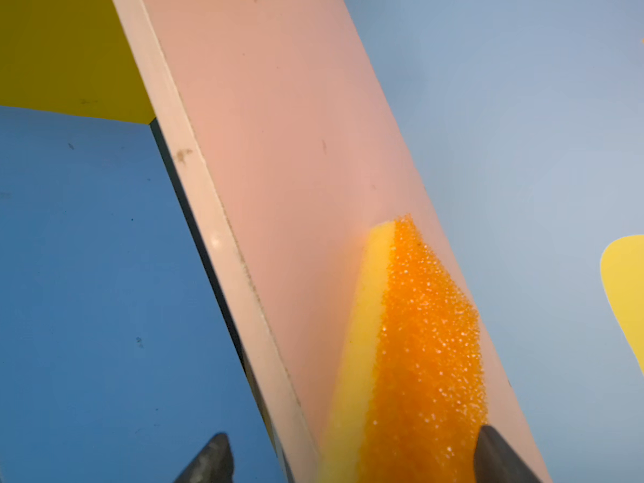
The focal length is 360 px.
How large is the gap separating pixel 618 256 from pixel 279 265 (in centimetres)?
33.8

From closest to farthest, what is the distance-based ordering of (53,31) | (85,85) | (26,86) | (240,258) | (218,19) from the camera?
(240,258)
(218,19)
(53,31)
(26,86)
(85,85)

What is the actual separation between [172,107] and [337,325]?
83 millimetres

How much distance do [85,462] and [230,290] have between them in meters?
0.264

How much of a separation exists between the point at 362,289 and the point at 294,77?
9.8cm

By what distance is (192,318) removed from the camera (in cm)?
38.6

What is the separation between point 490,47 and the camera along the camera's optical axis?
39.2cm

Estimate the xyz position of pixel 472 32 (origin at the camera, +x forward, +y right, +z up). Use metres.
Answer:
(0.405, 0.174, 0.225)

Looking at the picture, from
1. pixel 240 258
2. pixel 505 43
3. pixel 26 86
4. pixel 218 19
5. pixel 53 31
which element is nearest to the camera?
pixel 240 258

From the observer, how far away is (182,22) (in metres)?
0.123

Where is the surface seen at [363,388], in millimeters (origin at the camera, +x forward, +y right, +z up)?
(111, 13, -42)

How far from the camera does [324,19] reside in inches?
9.23

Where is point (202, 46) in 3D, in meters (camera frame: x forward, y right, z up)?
(0.127, -0.040, 0.063)

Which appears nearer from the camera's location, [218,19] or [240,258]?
[240,258]

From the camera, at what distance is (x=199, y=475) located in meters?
0.078

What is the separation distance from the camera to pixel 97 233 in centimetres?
35.1

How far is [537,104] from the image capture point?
0.358 meters

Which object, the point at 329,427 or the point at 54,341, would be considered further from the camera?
the point at 54,341

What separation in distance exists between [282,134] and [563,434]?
367 millimetres

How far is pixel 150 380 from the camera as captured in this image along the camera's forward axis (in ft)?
1.096

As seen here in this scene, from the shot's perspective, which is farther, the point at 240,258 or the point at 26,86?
the point at 26,86

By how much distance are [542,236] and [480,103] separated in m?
0.153

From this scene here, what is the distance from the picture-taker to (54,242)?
322 mm
